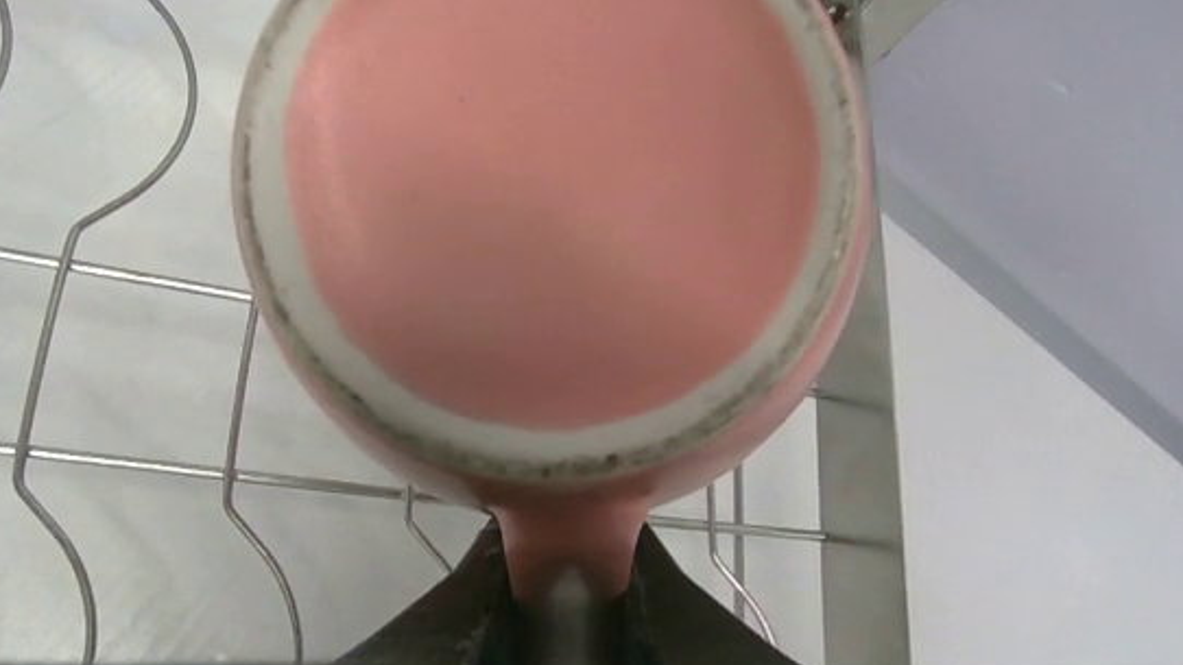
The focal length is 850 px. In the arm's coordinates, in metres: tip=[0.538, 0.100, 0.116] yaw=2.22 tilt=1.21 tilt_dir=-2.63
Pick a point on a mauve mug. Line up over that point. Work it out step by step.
Mauve mug: pixel (555, 182)
Where the gripper would land: (571, 522)
Offset right in the image ~ -0.027 m
Offset up in the image ~ 0.018 m
Image right, in the arm's axes = (cos(yaw), sin(yaw)) = (cos(2.22), sin(2.22)) = (-0.605, 0.797)
Image up, in the arm's axes = (-sin(yaw), cos(yaw)) = (-0.797, -0.605)
Move = offset right * image right + offset up * image up = -0.027 * (-0.605, 0.797) + 0.018 * (-0.797, -0.605) = (0.002, -0.032) m
New position = tip + move = (0.538, 0.100) + (0.002, -0.032) = (0.540, 0.068) m
Length of the move = sqrt(0.002**2 + (-0.032)**2) = 0.032 m
Lined up before the move (within 0.02 m)? 0.032 >= 0.02, so no
